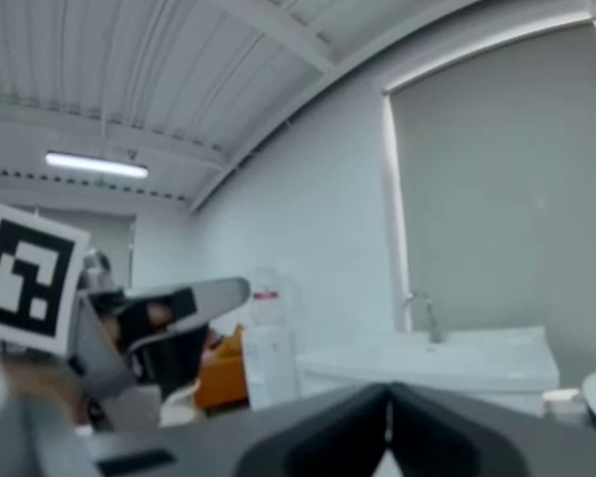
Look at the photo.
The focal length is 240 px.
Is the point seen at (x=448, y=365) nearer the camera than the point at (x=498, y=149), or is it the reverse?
point seen at (x=448, y=365)
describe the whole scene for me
it's a white-walled room with a ribbed metal ceiling and a bright tube light, seen at a tilt past dark gripper fingers at the bottom. a sink with a curved faucet sits in front of a large grey blind on the right, with a water dispenser and something orange further back. on the left there's another gripper-like device with a black and white marker on it.
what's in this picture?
a tilted, blurry view of a white room with a sink by a covered window, a water dispenser, and a handheld gripper device with a black and white square marker on the left.
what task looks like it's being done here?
it's not clear, since the gripper in front isn't visibly holding anything.
